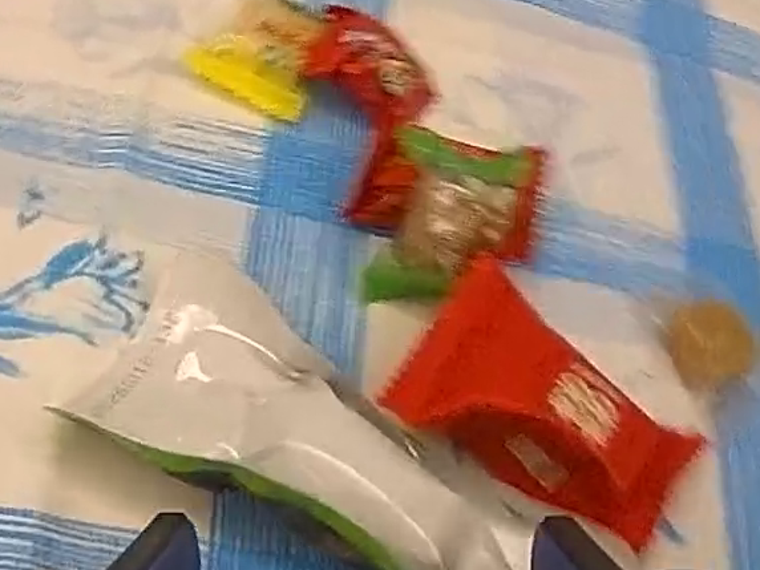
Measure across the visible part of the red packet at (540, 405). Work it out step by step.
Real span ≈ 6.3 cm
Edges: (429, 326), (669, 496)
Apparent span = sqrt((669 - 429)^2 + (496 - 326)^2) = 294 px
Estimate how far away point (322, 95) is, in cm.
26.1
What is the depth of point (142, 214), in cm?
22.5
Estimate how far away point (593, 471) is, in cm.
19.4
